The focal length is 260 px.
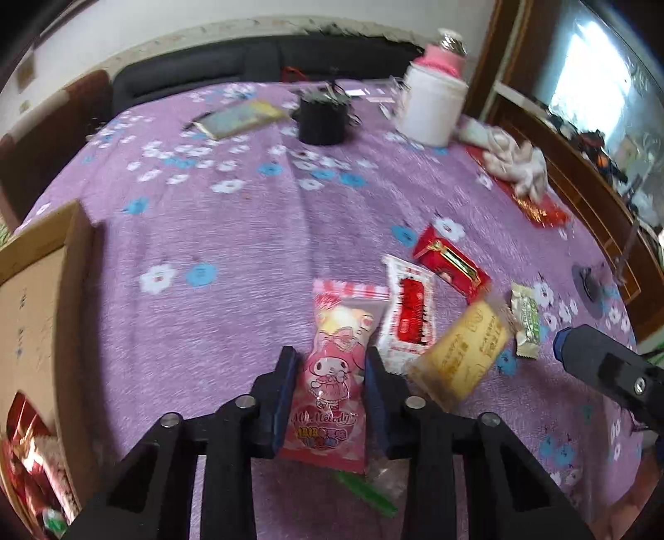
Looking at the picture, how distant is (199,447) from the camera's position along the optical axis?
6.3 cm

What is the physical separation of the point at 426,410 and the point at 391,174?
0.217 metres

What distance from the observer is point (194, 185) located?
7.61 inches

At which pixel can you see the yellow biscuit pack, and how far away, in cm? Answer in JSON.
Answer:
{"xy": [465, 353], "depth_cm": 12.7}

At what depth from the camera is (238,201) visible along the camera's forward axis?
184 mm

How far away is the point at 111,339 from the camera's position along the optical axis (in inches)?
4.51

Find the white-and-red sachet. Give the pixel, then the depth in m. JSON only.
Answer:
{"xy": [409, 316], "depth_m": 0.141}

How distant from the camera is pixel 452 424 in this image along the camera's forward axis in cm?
6.9

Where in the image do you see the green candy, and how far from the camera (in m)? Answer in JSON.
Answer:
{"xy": [526, 324], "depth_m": 0.138}

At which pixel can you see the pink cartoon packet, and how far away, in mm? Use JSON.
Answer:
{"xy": [338, 366], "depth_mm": 113}

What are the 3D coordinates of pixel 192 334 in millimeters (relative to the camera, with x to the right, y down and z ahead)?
(-76, 27, 127)

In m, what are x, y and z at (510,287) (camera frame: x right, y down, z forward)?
(0.148, 0.001, 0.169)

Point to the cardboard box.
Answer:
[33, 291]

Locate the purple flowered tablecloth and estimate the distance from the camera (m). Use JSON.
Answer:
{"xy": [233, 233], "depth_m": 0.167}

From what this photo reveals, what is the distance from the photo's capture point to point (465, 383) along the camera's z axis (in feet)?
0.396

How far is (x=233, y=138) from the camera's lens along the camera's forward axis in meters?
0.248

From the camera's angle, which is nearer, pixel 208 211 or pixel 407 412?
pixel 407 412

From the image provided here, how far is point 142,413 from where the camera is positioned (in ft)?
0.322

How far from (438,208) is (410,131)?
160 mm

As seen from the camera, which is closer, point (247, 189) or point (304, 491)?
point (304, 491)

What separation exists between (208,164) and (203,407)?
8.61 inches

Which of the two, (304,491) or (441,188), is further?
(441,188)

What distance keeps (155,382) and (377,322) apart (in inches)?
5.08
